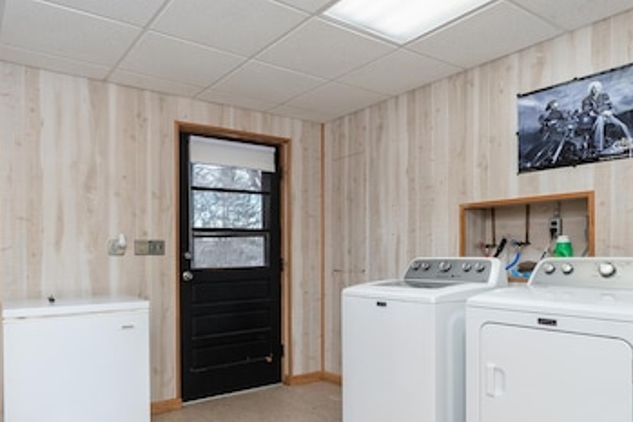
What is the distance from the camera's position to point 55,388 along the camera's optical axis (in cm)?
238

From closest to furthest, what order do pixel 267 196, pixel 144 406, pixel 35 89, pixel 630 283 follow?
pixel 630 283 → pixel 144 406 → pixel 35 89 → pixel 267 196

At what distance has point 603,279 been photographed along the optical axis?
7.58ft

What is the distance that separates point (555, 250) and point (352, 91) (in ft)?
6.02

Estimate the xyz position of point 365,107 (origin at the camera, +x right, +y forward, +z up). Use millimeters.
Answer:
(400, 4103, 837)

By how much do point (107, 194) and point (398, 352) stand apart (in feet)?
7.39

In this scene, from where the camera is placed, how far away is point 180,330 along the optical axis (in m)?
3.59

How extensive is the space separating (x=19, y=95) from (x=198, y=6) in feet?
4.86

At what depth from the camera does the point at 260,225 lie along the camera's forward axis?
13.6ft

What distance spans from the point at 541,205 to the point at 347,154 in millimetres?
1760

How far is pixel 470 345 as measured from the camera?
2.17 metres

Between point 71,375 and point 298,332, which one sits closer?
point 71,375

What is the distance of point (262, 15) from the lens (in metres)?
2.56

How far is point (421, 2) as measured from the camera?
2549 millimetres

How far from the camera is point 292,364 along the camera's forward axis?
13.6 feet

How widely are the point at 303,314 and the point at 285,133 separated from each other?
5.31 ft

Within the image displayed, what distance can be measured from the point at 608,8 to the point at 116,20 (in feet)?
8.12

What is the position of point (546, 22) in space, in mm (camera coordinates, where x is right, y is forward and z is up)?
(1205, 2667, 974)

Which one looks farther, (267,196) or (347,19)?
(267,196)

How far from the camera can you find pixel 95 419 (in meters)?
2.48

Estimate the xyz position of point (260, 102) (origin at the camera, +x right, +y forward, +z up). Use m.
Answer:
(-0.45, 3.92, 0.85)

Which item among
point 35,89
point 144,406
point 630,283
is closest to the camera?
point 630,283

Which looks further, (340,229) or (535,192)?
(340,229)
